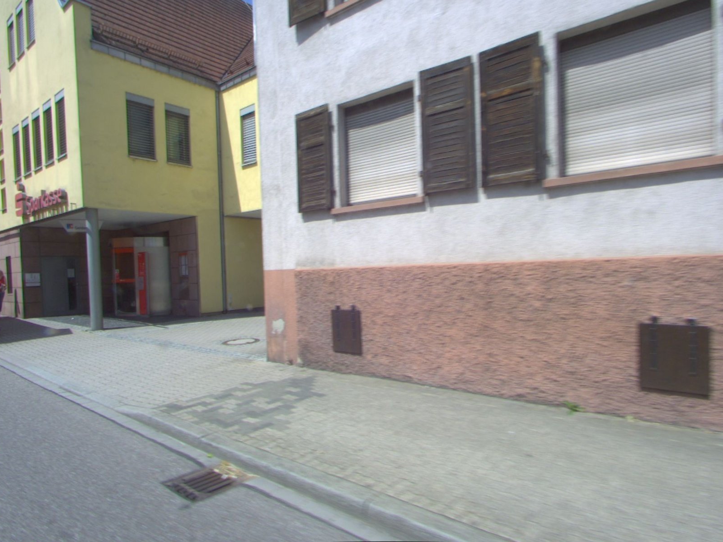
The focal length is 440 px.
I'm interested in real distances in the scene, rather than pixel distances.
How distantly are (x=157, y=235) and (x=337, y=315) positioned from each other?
582 inches

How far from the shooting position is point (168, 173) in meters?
13.4

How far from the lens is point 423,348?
5.26 metres

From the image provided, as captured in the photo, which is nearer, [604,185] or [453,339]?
[604,185]

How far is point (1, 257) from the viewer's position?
17.6 m

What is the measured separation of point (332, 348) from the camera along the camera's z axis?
246 inches

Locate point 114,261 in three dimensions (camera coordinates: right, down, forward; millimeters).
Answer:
(-9517, -358, 17730)

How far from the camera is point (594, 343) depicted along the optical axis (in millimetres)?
4036

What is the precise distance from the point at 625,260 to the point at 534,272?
2.71 ft

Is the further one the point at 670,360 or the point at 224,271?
the point at 224,271

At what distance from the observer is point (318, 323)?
6.40 metres

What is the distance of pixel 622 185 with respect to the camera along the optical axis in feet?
12.9

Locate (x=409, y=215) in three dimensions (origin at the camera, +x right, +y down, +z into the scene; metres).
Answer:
(0.60, -0.65, 5.44)

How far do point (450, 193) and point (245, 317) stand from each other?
1006cm

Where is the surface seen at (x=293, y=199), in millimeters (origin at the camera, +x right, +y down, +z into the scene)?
(-1006, -1027, 6779)

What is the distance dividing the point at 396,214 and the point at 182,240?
11.0 meters

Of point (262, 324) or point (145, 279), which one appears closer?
point (262, 324)

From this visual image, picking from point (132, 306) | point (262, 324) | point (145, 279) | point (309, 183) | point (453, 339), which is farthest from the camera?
point (132, 306)

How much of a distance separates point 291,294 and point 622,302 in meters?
4.52

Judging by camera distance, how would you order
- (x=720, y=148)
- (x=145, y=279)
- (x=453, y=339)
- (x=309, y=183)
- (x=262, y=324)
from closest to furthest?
(x=720, y=148), (x=453, y=339), (x=309, y=183), (x=262, y=324), (x=145, y=279)

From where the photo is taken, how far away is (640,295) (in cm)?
380

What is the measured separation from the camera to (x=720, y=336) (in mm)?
3433

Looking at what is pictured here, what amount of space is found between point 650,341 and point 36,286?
18294 mm
